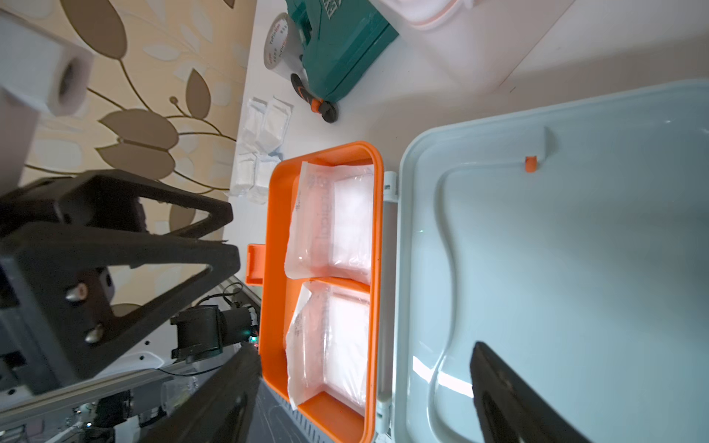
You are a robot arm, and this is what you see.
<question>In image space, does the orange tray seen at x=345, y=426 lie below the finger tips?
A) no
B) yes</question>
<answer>B</answer>
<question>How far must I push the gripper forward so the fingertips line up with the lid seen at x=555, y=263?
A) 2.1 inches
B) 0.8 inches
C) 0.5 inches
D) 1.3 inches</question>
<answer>A</answer>
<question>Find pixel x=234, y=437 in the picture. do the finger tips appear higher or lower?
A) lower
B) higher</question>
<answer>B</answer>
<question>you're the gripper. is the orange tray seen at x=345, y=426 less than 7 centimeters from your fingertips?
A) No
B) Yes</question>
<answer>A</answer>
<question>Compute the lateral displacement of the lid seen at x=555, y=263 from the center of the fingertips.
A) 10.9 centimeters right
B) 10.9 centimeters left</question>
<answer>A</answer>
